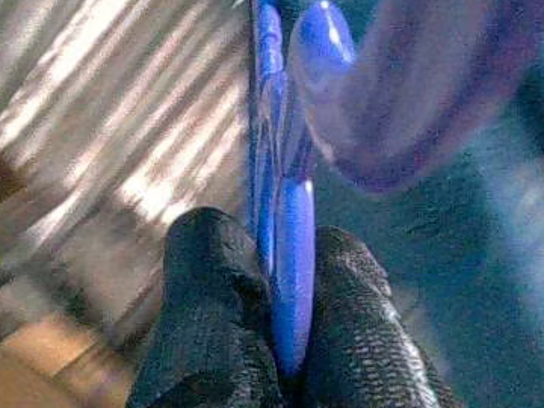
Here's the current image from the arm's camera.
Determine whether the spot at pixel <454, 82> is located at a distance greater than 1in from the camera. Answer yes or no.
Yes
Please tell me the depth of the spot at pixel <307, 381> as seen from the camera.
I'd estimate 2.5in.
Measure how far the spot at pixel <355, 296> and the spot at pixel <215, 298> are from each other.
Just about 0.6in.
